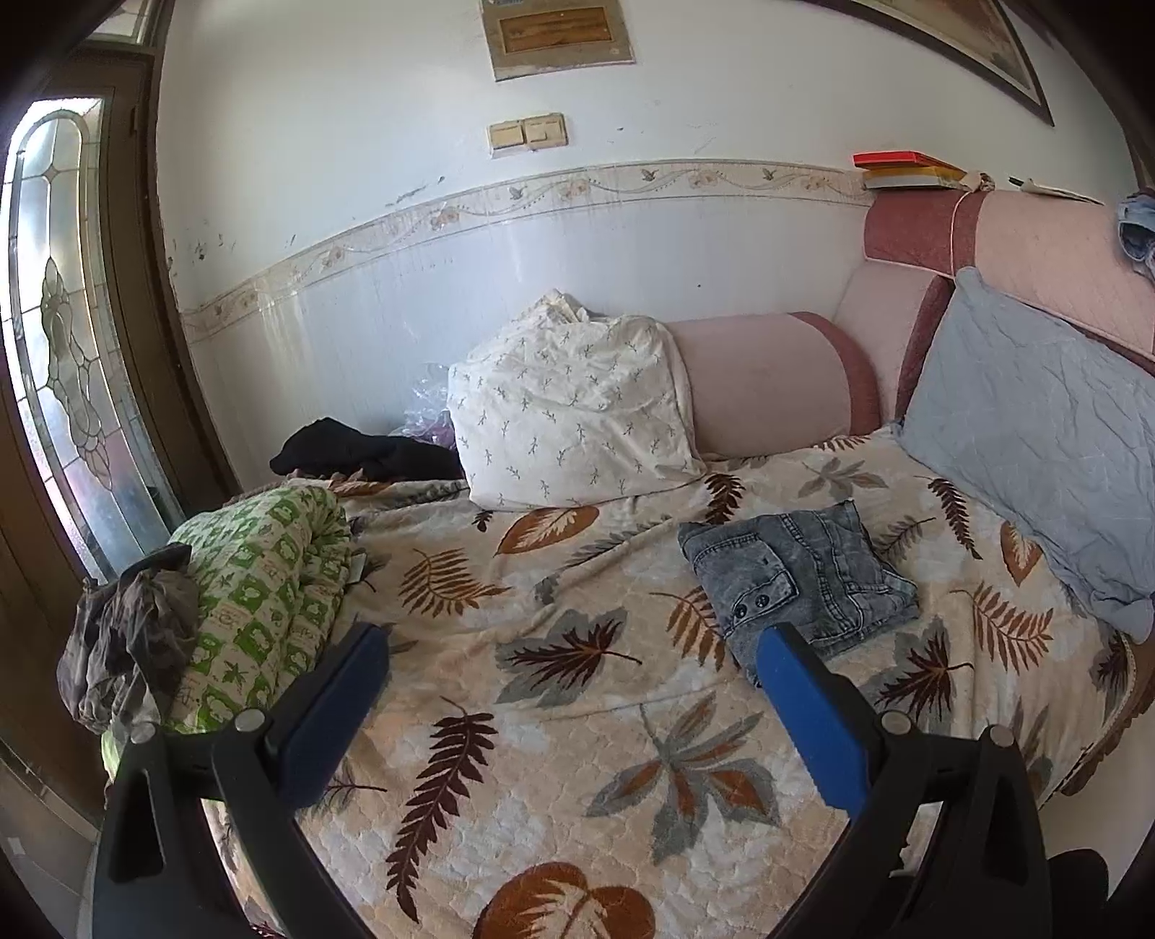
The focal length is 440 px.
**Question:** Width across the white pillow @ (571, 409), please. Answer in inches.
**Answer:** Around 15.8 in, I'd say.

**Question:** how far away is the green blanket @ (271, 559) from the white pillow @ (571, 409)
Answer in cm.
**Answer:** I'd say 46.7 cm.

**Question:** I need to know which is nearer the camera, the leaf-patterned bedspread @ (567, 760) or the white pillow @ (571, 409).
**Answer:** The nearer one is the leaf-patterned bedspread.

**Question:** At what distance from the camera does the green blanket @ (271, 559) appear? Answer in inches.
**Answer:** The camera is 16.0 in from the green blanket @ (271, 559).

